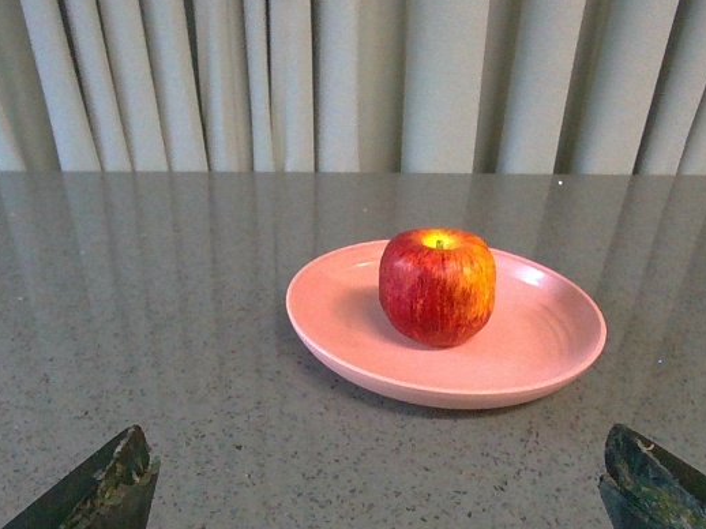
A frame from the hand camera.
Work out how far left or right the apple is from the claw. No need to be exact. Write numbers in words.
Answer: right by fifty-five millimetres
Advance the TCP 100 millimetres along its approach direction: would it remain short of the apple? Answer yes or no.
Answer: yes
